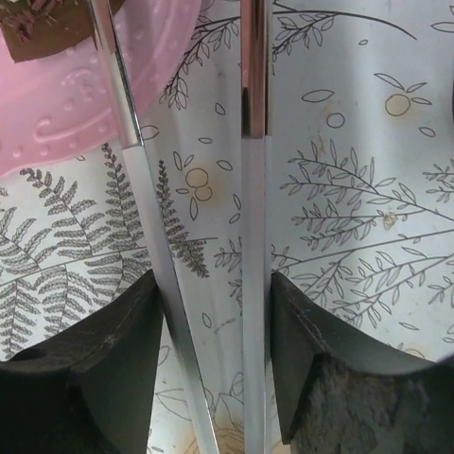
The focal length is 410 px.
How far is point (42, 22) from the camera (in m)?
0.137
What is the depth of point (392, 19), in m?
0.144
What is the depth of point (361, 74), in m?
0.148
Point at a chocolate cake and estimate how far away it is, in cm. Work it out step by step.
Location: (44, 26)
Opposite edges: (2, 31), (92, 31)
Apparent span = 92 − 2 = 90 px
True span ≈ 2.9 cm
Depth = focal length × true span / apparent span = 410 × 2.9 / 90 = 13.2 cm
